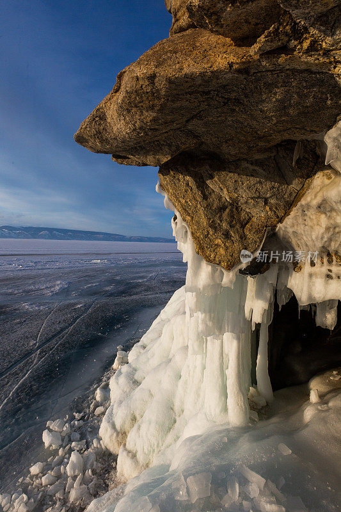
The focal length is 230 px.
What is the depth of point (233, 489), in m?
2.156
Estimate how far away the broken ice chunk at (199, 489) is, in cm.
216.8
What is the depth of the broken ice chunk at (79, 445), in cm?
482.8
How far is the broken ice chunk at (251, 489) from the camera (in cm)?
214.3
